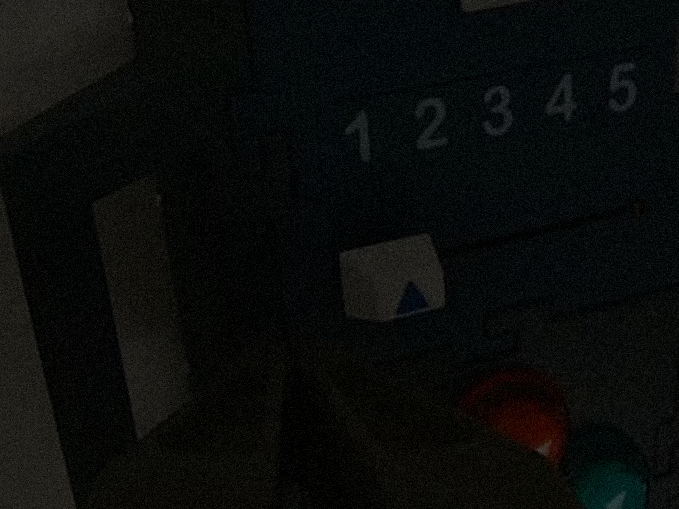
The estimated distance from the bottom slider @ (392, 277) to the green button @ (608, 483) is 8.7 centimetres.
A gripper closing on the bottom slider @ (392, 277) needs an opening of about 2.0 centimetres.
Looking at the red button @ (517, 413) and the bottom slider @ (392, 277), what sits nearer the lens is the bottom slider.
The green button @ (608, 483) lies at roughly 18.2 centimetres from the camera.
